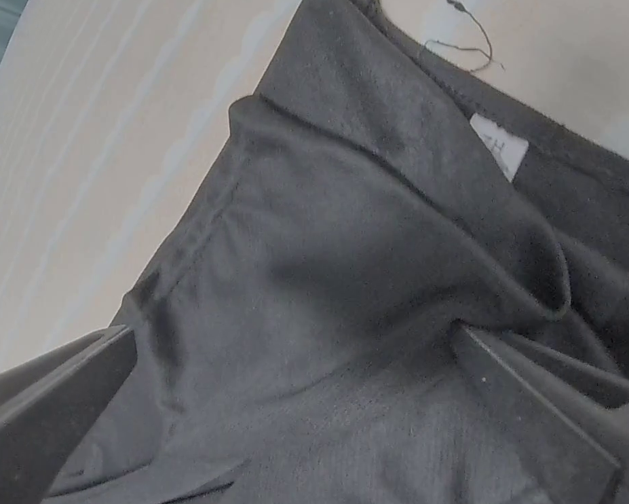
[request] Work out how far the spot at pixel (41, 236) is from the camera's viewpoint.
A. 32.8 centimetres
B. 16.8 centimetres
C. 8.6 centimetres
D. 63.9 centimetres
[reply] A.
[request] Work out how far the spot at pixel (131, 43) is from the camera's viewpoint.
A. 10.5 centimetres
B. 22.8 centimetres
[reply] B.
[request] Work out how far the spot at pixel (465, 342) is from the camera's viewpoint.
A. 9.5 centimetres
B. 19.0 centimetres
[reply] A.
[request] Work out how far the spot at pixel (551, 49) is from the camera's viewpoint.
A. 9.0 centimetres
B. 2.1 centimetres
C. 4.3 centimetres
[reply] A.
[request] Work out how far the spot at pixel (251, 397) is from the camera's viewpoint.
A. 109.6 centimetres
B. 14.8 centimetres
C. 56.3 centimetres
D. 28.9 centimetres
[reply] B.
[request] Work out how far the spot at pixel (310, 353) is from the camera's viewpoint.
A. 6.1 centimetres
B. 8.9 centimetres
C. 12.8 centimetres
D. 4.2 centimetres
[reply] C.
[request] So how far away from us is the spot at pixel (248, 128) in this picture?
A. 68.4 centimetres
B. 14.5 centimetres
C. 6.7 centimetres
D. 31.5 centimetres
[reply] B.
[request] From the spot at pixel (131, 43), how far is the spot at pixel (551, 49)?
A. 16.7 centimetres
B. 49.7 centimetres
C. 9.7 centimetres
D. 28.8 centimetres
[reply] D.
